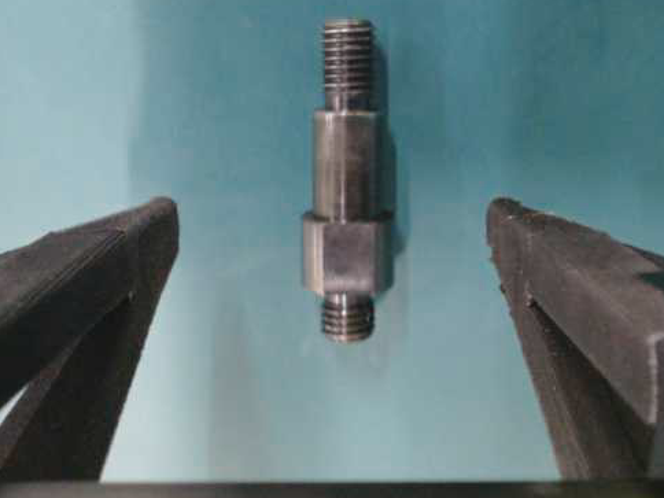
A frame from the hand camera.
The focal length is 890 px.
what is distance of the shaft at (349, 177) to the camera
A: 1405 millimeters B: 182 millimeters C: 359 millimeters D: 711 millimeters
B
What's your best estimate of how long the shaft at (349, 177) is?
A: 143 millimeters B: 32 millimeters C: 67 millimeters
C
